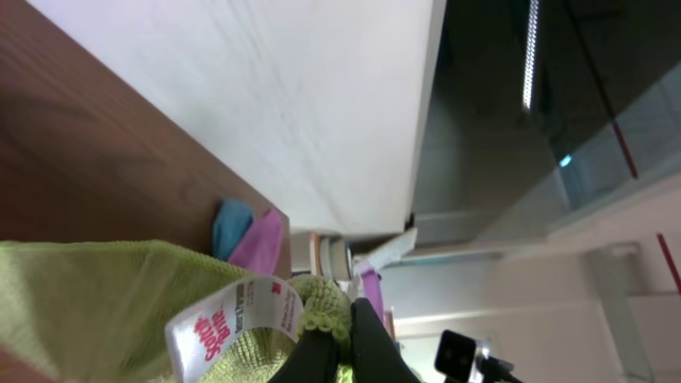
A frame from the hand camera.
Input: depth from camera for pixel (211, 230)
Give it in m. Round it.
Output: Approximately 0.55 m.
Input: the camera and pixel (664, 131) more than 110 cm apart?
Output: Yes.
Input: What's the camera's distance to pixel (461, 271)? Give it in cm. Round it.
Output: Approximately 334 cm.
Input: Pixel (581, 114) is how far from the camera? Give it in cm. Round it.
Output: Approximately 260 cm.
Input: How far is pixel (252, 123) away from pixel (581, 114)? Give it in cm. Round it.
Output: Approximately 287 cm.
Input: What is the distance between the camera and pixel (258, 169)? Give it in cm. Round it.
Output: Approximately 73 cm.
